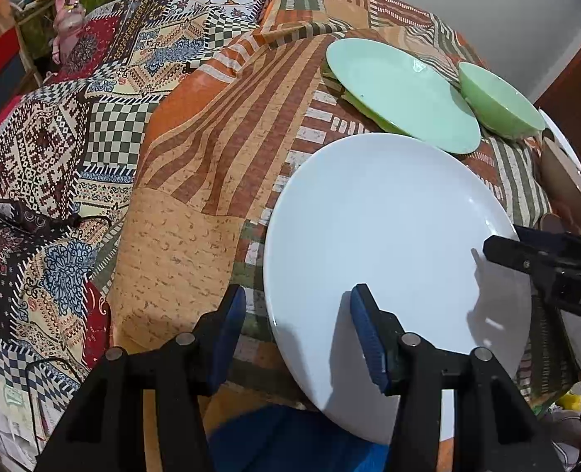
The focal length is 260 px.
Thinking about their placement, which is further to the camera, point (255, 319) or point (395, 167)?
point (395, 167)

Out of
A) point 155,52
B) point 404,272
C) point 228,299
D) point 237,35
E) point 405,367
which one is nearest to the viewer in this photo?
point 405,367

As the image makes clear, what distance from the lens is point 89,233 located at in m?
0.257

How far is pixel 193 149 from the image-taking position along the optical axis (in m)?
0.181

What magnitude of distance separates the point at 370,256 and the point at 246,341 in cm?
7.7

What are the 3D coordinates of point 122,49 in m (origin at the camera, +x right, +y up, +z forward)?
(-0.354, 0.376, 0.328)

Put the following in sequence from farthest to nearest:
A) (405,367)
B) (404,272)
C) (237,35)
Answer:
(237,35) → (404,272) → (405,367)

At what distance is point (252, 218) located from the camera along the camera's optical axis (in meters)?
0.137

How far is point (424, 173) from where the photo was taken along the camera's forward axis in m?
0.153

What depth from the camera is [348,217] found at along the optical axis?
133mm

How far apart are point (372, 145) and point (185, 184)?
0.124 meters

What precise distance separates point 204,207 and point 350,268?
9.2 centimetres

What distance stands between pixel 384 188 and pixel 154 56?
43.7 cm

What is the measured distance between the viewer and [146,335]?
0.338ft

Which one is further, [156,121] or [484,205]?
[156,121]

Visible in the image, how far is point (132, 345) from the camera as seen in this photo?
10.1 centimetres

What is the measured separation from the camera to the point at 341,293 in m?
0.116

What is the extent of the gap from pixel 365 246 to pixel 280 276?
51mm

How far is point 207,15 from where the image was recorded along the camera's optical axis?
0.993 ft

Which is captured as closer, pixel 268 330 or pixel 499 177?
pixel 268 330

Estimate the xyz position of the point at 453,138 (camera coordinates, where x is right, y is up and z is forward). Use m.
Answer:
(0.153, 0.091, 0.192)

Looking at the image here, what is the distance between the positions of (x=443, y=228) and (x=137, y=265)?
18.9 cm

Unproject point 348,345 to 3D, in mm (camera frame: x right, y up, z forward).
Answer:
(26, -49, 104)
